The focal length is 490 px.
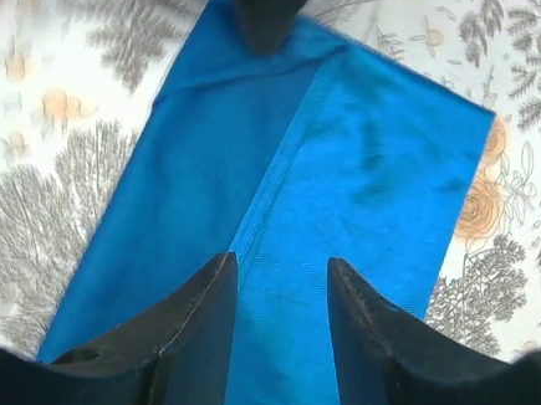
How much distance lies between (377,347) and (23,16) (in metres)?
0.234

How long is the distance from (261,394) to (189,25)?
7.42 inches

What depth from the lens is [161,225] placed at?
23.8 cm

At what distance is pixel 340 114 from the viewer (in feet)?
0.855

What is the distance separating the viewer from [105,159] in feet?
0.772

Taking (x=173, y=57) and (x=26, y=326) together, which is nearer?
(x=26, y=326)

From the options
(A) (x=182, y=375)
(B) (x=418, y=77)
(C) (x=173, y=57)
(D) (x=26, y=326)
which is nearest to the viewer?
(A) (x=182, y=375)

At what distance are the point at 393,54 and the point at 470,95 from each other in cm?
5.3

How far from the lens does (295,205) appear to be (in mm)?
252

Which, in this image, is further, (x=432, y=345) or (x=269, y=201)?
(x=269, y=201)

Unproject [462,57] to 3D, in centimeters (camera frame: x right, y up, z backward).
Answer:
(11.3, 8.5, -28.3)

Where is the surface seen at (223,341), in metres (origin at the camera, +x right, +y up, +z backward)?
(-0.011, -0.033, -0.115)

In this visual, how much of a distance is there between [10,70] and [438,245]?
234mm

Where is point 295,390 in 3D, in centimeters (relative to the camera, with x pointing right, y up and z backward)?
(1.2, -9.3, -24.0)

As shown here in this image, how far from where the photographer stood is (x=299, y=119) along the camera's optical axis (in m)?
0.256

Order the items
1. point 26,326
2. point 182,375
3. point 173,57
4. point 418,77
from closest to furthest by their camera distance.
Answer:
point 182,375 < point 26,326 < point 173,57 < point 418,77

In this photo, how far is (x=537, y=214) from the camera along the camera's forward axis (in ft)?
0.933

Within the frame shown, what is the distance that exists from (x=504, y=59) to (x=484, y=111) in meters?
0.037

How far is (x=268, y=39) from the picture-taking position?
23.7 cm

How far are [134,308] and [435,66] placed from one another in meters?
0.210

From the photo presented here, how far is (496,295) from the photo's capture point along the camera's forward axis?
0.898ft

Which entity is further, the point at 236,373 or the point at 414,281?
the point at 414,281

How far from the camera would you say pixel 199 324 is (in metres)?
0.090
